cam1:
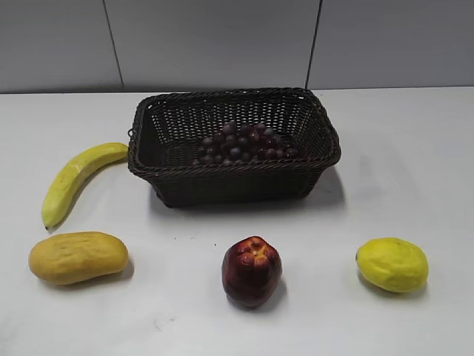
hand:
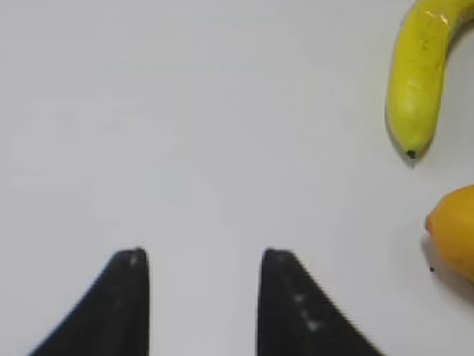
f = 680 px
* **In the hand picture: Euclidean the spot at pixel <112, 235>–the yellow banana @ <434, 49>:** 8.5 inches
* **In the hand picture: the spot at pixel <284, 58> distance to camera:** 17.2 inches
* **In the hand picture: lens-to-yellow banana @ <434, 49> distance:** 15.9 inches
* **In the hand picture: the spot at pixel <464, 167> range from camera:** 15.4 inches
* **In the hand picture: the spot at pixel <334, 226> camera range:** 14.6 inches
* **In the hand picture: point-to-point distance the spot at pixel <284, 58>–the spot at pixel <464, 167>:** 5.0 inches
